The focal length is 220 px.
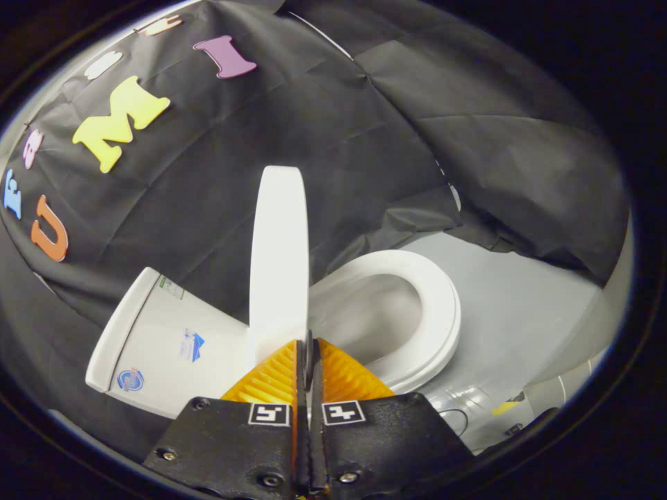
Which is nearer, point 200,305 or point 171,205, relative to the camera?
point 200,305

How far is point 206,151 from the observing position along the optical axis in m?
0.639

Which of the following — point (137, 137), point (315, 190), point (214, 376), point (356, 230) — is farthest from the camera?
point (356, 230)

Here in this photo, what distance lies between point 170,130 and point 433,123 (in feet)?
3.032

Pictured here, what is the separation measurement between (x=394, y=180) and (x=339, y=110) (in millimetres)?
430

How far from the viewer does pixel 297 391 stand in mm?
80

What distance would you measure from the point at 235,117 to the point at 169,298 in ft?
2.384

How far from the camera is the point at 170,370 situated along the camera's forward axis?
0.826 ft

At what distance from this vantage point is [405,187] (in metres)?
0.973

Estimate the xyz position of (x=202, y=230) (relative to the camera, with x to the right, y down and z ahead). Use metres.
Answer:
(-0.525, -0.095, 0.791)

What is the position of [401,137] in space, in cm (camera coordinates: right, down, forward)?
(30.0, -53.3, 78.6)

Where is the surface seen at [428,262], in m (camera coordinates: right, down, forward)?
(0.191, 0.027, 0.420)

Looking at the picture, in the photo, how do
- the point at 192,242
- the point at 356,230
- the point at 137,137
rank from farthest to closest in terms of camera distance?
1. the point at 356,230
2. the point at 192,242
3. the point at 137,137

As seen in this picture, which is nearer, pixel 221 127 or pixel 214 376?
pixel 214 376

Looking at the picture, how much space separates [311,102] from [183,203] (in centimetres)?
67.8

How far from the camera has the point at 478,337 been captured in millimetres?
517

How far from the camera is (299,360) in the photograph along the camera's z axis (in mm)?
110

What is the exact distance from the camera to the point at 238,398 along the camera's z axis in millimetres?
70

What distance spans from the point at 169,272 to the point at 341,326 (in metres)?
0.797

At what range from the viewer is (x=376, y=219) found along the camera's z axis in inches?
43.97

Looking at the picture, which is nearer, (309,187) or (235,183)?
(235,183)

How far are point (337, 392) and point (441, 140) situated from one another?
0.873m

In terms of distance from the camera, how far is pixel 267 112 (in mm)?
661
